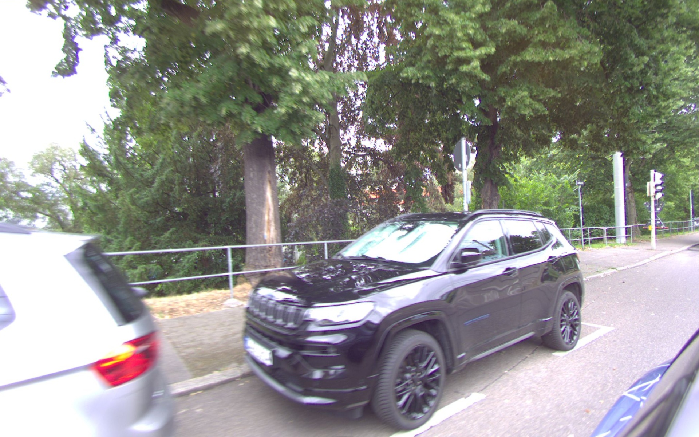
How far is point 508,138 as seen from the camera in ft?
37.0

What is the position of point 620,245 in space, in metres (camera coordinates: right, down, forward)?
(13.13, 1.42, 17.24)

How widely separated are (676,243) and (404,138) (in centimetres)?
1577

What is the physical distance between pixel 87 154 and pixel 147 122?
879 cm

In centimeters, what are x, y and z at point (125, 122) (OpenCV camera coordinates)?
(-626, -251, 1034)

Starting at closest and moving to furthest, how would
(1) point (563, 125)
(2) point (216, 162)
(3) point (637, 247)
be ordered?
1. (1) point (563, 125)
2. (2) point (216, 162)
3. (3) point (637, 247)

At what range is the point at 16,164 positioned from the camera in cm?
3267

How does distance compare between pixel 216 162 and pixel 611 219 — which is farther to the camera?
pixel 611 219

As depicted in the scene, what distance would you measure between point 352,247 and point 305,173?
1238 centimetres

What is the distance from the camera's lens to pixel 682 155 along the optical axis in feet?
70.3

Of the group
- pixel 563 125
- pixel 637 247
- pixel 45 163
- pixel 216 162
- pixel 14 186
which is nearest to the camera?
pixel 563 125

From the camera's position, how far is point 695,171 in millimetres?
26259

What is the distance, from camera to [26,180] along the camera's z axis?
30.0 m

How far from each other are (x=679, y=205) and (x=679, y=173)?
851cm

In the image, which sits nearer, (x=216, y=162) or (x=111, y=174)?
(x=216, y=162)

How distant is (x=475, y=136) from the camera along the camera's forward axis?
12.6 m

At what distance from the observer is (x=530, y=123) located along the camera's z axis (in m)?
10.7

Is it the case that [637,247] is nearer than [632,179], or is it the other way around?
[637,247]

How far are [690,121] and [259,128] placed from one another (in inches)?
917

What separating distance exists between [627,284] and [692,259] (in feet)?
24.7

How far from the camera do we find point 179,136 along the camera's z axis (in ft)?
52.1

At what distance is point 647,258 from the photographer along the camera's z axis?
1268 centimetres

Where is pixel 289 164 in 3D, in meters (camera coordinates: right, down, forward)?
(-2.56, -2.24, 16.78)
